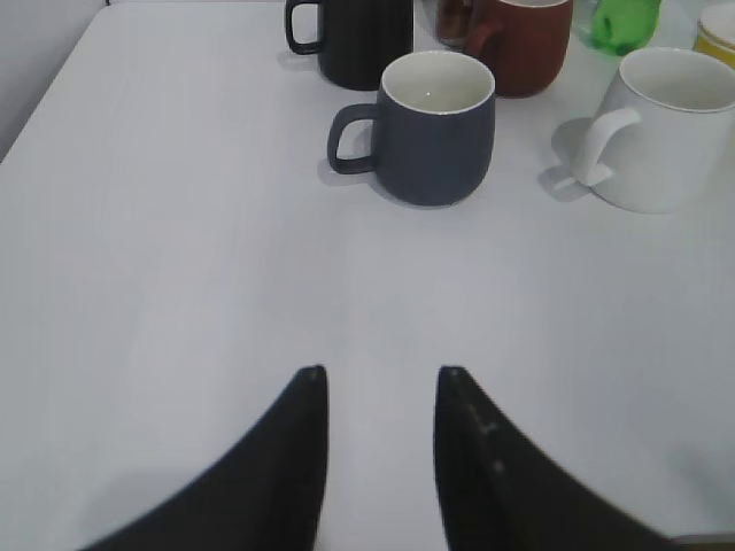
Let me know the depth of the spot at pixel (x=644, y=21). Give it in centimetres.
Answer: Roughly 54 cm from the viewpoint.
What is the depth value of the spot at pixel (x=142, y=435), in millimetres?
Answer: I'd say 298 mm.
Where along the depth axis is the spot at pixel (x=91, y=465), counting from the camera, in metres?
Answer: Estimated at 0.29 m.
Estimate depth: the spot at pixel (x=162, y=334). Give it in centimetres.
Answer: Roughly 34 cm from the viewpoint.
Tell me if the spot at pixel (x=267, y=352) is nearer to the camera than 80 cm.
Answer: Yes
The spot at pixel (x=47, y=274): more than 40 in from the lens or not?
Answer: No
